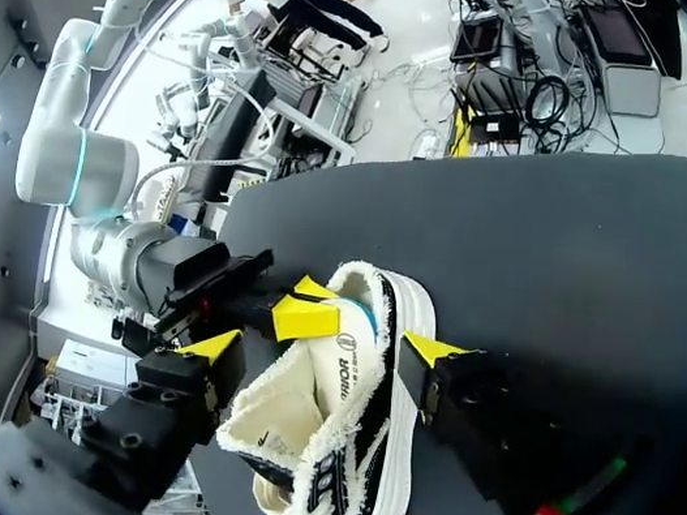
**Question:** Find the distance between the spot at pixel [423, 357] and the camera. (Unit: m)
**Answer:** About 0.092 metres from the camera.

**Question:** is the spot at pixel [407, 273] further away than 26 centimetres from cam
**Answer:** No.

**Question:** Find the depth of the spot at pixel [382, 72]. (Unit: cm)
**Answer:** The depth is 164.2 centimetres.

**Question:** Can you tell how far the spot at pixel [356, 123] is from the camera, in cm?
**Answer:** It's roughly 168.1 centimetres from the lens.

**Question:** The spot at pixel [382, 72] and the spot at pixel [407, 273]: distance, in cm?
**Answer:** roughly 197.2 centimetres

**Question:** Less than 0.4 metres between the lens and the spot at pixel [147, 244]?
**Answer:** Yes.

